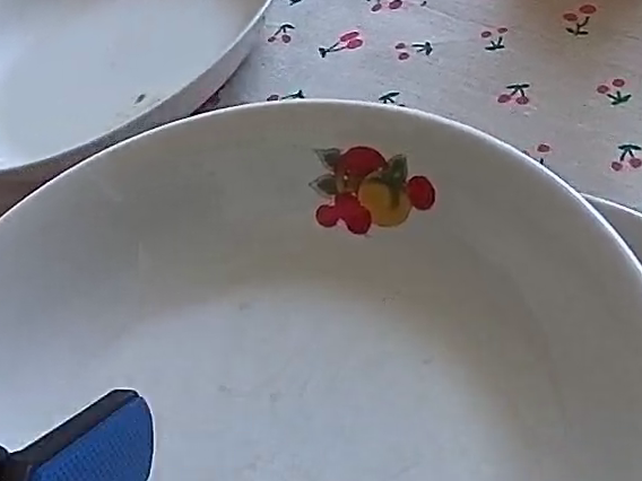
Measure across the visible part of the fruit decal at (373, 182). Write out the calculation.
Actual span ≈ 1.7 cm
Opposite edges: (371, 147), (376, 226)
Span in pixels = √((376 − 371)² + (226 − 147)²) = 79 px
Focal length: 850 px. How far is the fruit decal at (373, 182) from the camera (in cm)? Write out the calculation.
Distance = focal length × actual span ÷ span in pixels = 850 × 1.7 ÷ 79 = 18.3 cm
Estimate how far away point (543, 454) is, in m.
0.141
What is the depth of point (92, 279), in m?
0.185
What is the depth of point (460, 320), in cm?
16.4
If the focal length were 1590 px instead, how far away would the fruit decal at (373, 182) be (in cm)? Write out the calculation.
Distance = focal length × actual span ÷ span in pixels = 1590 × 1.7 ÷ 79 = 34.2 cm
